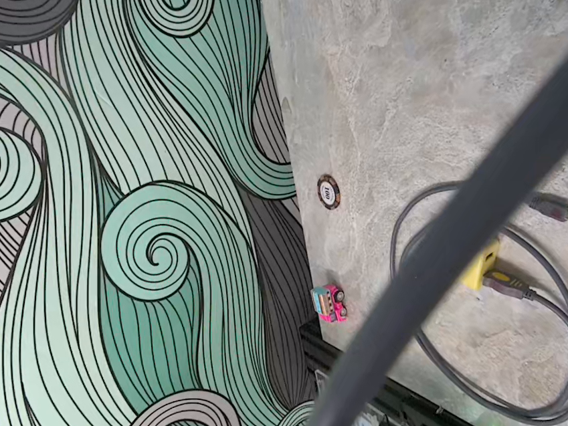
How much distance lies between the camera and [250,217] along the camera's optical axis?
2.037ft

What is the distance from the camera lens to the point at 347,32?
44.5cm

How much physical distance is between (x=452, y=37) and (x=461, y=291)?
20.4 cm

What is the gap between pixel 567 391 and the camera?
0.344 m

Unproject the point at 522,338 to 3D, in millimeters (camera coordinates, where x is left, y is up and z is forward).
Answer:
(-199, -98, 371)

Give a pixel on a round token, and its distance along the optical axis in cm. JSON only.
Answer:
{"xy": [328, 192], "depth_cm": 53.3}

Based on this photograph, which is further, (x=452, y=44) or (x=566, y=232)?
(x=452, y=44)

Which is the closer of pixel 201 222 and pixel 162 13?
pixel 162 13

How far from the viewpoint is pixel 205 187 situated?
58.1cm

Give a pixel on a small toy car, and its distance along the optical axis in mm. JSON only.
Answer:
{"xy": [330, 305], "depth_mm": 561}

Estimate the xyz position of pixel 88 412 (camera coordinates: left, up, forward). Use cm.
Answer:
(23.1, -22.1, 52.4)

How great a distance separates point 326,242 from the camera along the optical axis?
1.854 feet

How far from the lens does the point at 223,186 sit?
1.950ft

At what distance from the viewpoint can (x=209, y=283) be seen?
23.52 inches

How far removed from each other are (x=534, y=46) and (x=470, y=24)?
0.051m

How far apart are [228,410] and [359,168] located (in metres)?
0.380

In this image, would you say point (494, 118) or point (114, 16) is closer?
point (494, 118)

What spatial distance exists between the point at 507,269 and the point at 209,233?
0.358 meters

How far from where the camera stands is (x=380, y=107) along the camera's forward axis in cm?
43.3

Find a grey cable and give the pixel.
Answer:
[533,104]
